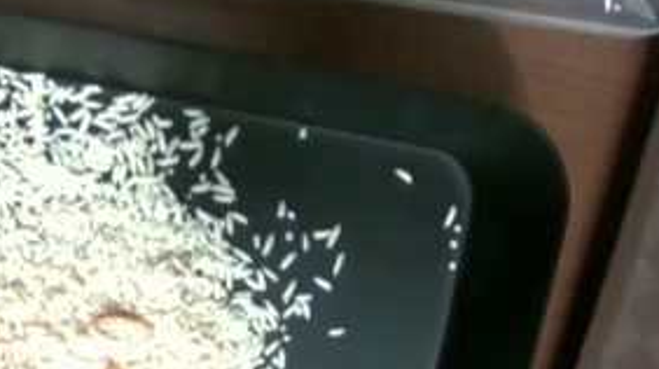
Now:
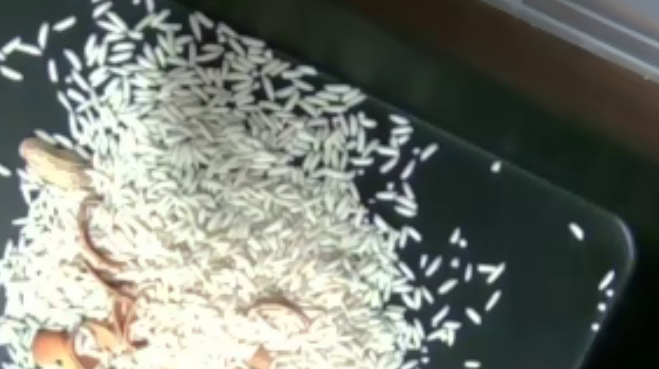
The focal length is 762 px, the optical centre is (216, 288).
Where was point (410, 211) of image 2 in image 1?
[229, 197]
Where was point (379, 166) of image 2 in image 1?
[187, 162]
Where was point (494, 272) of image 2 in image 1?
[331, 235]
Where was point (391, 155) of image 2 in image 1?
[195, 148]
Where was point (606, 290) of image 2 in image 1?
[453, 226]
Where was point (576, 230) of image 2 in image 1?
[402, 174]
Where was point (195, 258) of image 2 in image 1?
[29, 291]
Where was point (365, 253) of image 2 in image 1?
[195, 248]
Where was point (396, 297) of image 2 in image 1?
[239, 283]
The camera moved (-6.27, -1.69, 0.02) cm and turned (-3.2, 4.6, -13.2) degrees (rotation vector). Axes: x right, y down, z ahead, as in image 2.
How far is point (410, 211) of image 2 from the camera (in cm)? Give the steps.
Same point in image 1: (229, 197)
Lens distortion: small
With the camera's turn undone = (229, 197) rotated by (3.2, -4.6, 13.2) degrees = (194, 152)
Parallax in x = 194 − 410 = -216 px
Pixels from centre = 194 − 216 = -22 px
Depth = (focal length × move right − pixels from centre × move ahead) ÷ parallax = (762 × (-6.27) − (-22) × 0.02) ÷ (-216) = (-4777.74 − (-0.44)) ÷ (-216) = -4777.3 ÷ (-216) = 22.1 cm
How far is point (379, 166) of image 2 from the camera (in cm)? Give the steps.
Same point in image 1: (187, 162)
Lens distortion: small
With the camera's turn undone = (187, 162) rotated by (3.2, -4.6, 13.2) degrees = (160, 107)
Parallax in x = 160 − 379 = -219 px
Pixels from centre = 160 − 216 = -56 px
Depth = (focal length × move right − pixels from centre × move ahead) ÷ parallax = (762 × (-6.27) − (-56) × 0.02) ÷ (-219) = (-4777.74 − (-1.12)) ÷ (-219) = -4776.62 ÷ (-219) = 21.8 cm
